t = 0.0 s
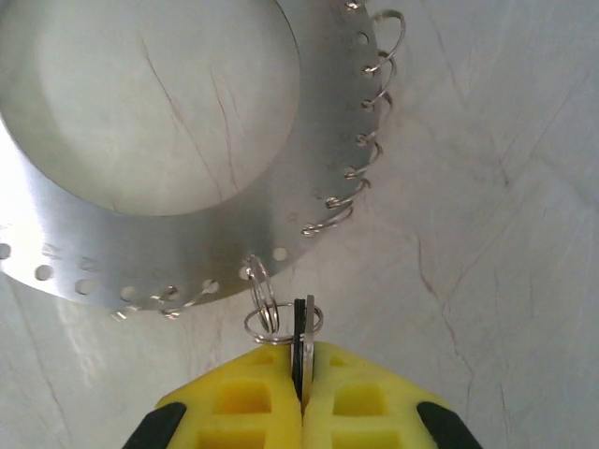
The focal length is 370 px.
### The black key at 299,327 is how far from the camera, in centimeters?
8.3 cm

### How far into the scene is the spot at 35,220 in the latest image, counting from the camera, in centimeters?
11.5 cm

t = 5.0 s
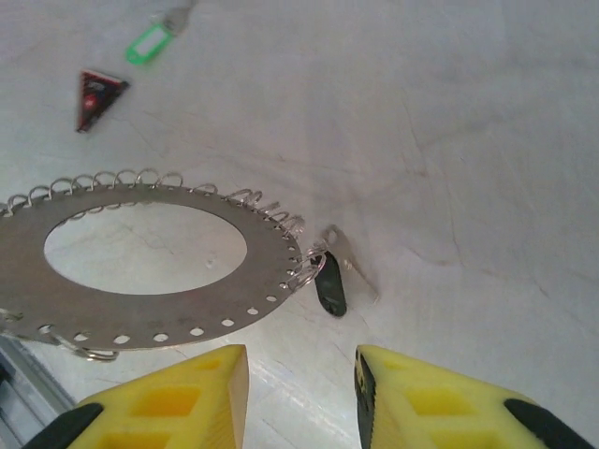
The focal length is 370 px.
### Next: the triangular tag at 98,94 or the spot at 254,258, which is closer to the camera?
the spot at 254,258

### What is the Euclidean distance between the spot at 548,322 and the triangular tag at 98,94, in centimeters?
39.2 cm

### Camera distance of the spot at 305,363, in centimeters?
23.2 cm

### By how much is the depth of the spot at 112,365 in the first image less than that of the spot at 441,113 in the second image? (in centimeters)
9.5 cm

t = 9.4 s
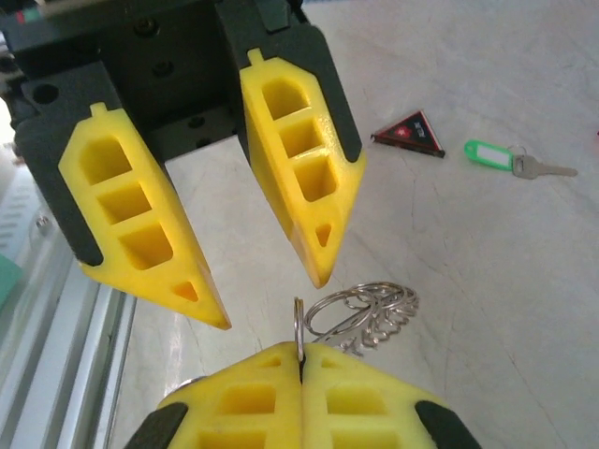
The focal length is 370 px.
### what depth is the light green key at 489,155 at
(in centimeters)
32.6 cm

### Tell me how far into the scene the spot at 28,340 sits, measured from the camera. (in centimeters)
26.0 cm

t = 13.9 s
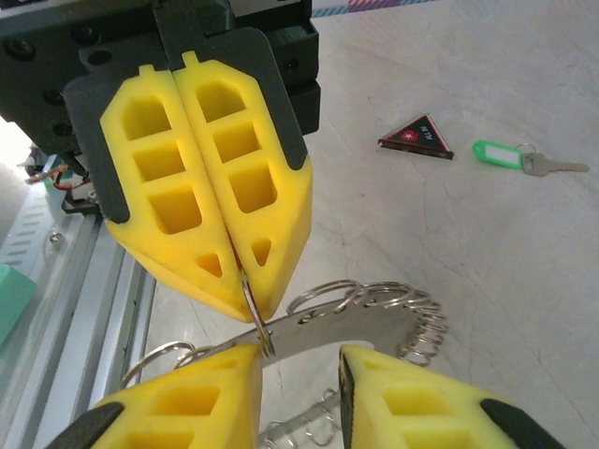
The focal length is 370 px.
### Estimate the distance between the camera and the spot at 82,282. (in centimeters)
29.5 cm

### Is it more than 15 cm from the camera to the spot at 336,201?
yes

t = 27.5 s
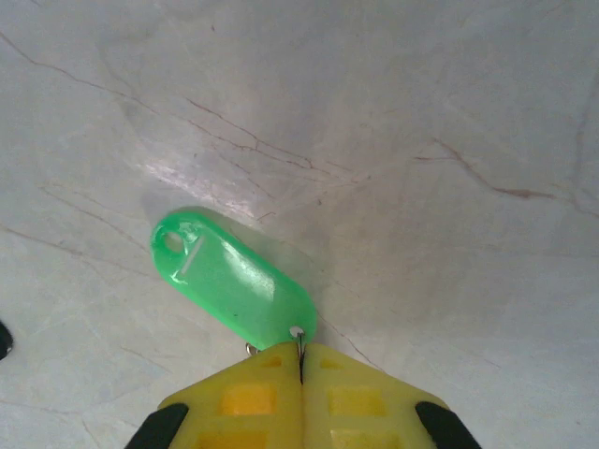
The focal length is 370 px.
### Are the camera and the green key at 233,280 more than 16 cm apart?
no

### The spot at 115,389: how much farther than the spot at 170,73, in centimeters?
5.1 cm

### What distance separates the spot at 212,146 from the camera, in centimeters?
8.4 cm

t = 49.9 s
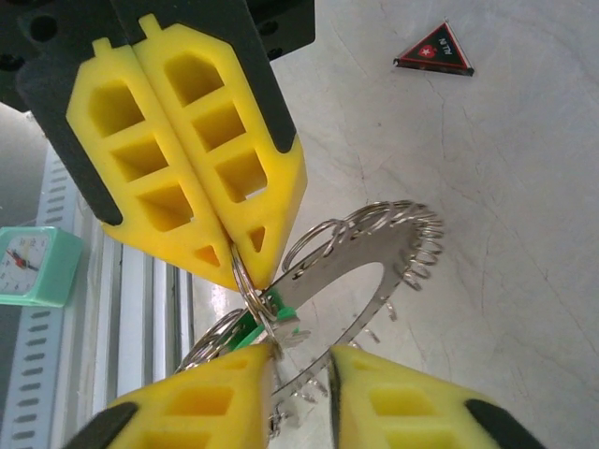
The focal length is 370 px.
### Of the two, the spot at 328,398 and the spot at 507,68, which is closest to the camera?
the spot at 328,398

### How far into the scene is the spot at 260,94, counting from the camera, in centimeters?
8.2 cm

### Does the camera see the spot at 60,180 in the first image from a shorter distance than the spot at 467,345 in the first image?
yes

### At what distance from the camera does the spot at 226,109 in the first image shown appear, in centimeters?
12.5 cm

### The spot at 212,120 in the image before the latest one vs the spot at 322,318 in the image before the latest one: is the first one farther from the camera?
no

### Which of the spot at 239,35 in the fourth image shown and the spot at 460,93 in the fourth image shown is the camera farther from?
the spot at 460,93 in the fourth image shown

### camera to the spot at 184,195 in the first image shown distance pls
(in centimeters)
12.6 cm

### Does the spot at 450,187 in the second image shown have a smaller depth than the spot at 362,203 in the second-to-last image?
no

